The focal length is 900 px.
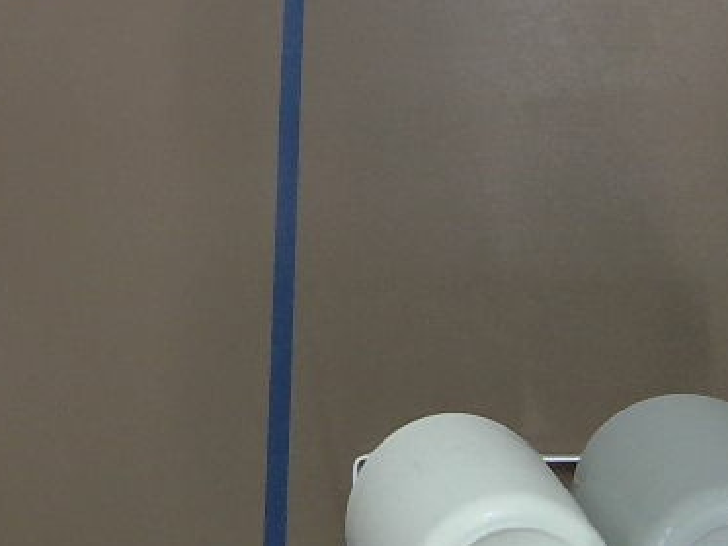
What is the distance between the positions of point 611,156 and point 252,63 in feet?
0.574

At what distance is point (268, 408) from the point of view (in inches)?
16.31

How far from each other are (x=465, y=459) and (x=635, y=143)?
0.646ft

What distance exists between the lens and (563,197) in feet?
1.335

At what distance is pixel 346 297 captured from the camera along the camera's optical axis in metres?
0.415

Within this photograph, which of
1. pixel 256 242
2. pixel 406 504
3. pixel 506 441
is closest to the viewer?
pixel 406 504

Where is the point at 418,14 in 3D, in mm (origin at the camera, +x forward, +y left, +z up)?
(425, -26, 124)

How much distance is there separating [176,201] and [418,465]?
206mm

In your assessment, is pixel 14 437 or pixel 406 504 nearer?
pixel 406 504

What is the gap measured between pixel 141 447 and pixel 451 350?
14.9 centimetres

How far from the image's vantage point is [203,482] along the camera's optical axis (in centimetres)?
41.4

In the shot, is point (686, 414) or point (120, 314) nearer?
point (686, 414)

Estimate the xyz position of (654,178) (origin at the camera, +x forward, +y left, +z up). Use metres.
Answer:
(0.402, -0.128, 0.042)

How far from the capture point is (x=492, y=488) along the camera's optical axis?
0.248 metres

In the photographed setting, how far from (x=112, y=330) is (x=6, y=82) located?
14.2 centimetres

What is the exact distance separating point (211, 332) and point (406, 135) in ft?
0.425

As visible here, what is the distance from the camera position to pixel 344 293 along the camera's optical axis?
0.416 metres

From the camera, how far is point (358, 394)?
41.0cm

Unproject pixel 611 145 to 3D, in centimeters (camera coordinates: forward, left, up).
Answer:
(40.7, -11.1, 5.7)

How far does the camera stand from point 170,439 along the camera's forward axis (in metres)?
0.419

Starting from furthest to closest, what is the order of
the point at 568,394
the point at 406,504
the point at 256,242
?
the point at 256,242, the point at 568,394, the point at 406,504

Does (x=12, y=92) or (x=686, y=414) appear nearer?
(x=686, y=414)

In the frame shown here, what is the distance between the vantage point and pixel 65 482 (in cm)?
42.3
